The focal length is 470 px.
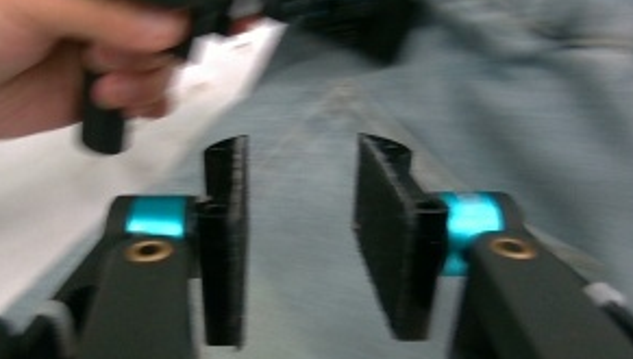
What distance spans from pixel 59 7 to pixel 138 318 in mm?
125

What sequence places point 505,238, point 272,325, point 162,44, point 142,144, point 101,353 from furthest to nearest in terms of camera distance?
point 142,144, point 272,325, point 162,44, point 505,238, point 101,353

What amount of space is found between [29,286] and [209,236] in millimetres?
189

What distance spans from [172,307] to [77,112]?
0.166 meters

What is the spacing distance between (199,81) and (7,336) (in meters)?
0.282

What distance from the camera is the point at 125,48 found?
0.152 m

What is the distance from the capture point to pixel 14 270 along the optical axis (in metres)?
0.227

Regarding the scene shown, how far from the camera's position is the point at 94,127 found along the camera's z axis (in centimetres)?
19.2

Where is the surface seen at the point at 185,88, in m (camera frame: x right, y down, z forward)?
(-0.089, -0.062, 0.316)

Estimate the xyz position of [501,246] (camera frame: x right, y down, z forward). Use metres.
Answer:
(0.028, 0.010, 0.075)

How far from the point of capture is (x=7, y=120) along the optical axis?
0.181 meters

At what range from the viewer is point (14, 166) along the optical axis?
10.89 inches

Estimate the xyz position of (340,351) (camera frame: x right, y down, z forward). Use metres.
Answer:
(0.009, 0.069, 0.189)

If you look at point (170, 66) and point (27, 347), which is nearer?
point (27, 347)

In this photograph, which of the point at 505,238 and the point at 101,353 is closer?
the point at 101,353

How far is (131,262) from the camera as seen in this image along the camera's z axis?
0.069m

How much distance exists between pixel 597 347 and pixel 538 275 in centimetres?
1.4

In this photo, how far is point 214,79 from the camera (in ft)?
1.050

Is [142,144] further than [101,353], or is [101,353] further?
[142,144]

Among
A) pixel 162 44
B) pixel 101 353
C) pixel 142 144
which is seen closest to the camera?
pixel 101 353

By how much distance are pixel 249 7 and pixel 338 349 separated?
0.132m

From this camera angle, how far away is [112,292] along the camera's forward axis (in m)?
0.061

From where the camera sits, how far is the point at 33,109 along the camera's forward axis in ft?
0.609
